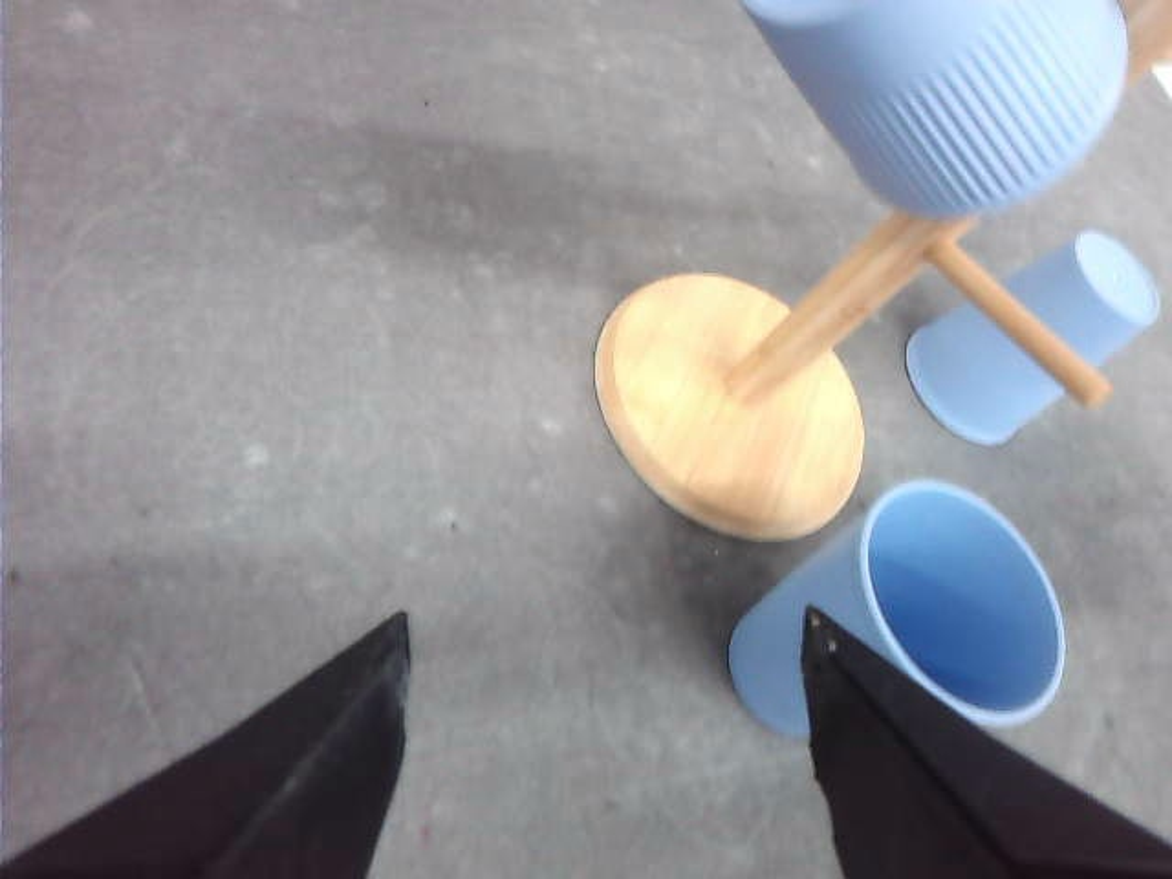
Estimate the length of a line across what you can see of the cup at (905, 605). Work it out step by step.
Physical size ≈ 11.6 cm
Opposite edges: (747, 613), (1056, 598)
Size in pixels = √((1056 - 747)² + (613 - 598)²) = 309 px
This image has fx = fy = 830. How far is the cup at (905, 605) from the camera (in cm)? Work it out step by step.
Distance from the camera = focal length · physical size / size in pixels = 830 · 11.6 / 309 = 31.2 cm
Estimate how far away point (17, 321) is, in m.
0.309
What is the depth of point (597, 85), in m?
0.514
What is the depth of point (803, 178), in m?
0.554
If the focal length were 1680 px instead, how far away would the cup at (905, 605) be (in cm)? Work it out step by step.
Distance from the camera = focal length · physical size / size in pixels = 1680 · 11.6 / 309 = 63.1 cm
